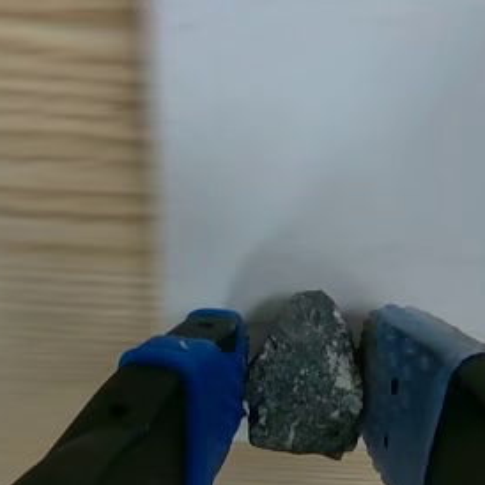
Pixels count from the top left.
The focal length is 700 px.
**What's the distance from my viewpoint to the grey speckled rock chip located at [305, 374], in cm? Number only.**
12.7

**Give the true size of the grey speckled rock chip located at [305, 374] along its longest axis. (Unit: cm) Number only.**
3.2

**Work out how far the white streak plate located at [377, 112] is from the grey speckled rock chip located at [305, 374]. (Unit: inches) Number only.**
1.9

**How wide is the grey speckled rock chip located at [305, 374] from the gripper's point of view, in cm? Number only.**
2.1

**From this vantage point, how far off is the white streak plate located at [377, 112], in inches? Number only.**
4.0

